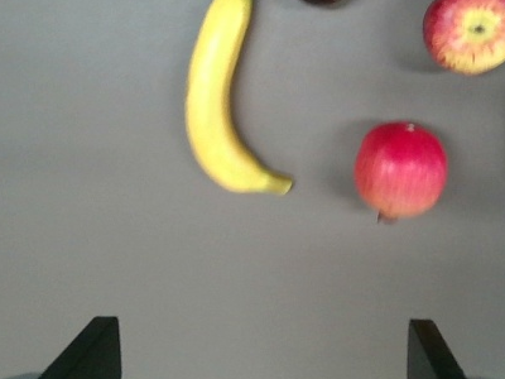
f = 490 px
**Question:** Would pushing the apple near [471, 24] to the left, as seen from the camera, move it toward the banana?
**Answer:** yes

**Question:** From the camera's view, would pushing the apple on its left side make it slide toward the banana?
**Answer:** no

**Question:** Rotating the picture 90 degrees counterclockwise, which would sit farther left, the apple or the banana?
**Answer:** the apple

